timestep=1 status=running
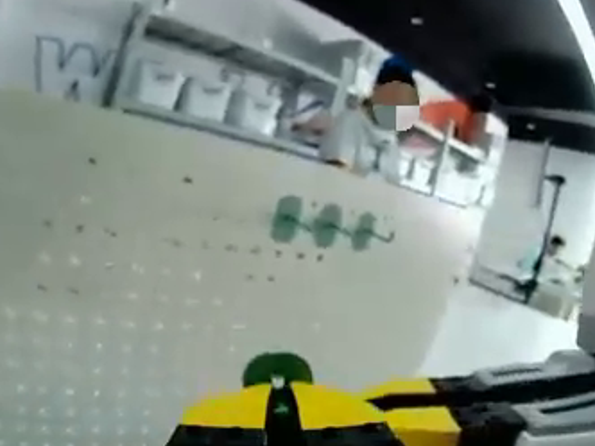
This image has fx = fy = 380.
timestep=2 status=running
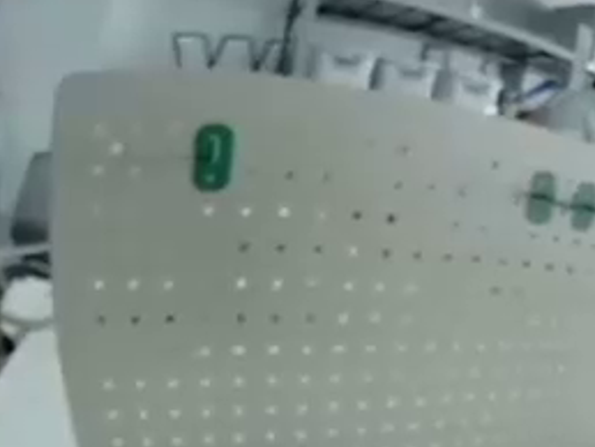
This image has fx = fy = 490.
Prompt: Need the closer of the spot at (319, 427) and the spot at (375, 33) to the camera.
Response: the spot at (319, 427)

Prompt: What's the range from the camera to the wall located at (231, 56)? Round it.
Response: approx. 9 feet

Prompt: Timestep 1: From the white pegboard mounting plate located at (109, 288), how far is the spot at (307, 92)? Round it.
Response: approx. 10 feet

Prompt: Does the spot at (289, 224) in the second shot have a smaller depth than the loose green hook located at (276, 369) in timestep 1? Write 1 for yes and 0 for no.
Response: 0

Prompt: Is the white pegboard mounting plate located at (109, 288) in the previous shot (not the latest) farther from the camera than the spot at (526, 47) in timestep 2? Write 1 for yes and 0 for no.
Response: 0

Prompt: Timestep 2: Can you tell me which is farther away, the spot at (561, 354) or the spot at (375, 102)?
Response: the spot at (561, 354)

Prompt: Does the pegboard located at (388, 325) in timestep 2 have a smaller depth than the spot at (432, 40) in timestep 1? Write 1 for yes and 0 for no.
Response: 1

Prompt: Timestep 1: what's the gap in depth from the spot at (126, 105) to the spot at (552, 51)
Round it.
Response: approx. 3 feet

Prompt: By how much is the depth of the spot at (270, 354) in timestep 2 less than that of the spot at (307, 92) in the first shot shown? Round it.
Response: 9 feet

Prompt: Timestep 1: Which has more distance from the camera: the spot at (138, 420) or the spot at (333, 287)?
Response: the spot at (333, 287)

